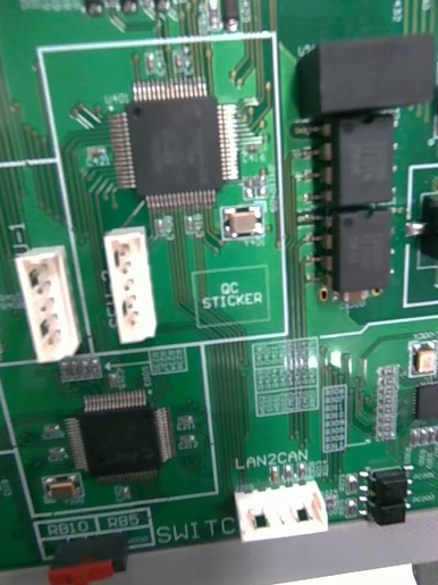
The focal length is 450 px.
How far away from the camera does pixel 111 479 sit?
0.199ft

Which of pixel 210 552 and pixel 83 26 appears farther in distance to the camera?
pixel 210 552

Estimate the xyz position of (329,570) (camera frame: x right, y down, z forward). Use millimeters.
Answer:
(18, 44, 69)

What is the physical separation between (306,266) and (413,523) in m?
0.046

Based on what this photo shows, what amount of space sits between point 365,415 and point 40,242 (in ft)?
0.157

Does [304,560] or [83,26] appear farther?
[304,560]

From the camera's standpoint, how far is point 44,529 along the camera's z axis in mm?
62

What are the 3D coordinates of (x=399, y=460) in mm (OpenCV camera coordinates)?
(27, 25, 64)

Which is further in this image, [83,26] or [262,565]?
[262,565]

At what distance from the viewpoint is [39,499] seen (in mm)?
61

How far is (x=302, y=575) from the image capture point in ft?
0.225

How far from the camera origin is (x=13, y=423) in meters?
0.057

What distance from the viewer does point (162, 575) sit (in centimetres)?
6.6

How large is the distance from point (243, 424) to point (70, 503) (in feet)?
0.087

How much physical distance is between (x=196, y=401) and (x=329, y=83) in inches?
1.58

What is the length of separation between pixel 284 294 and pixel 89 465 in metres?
0.034

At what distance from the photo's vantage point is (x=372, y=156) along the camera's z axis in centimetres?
4.8

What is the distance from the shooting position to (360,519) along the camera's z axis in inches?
2.63

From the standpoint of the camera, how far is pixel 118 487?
0.200 feet

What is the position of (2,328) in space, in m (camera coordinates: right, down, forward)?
(-0.026, 0.004, 0.054)
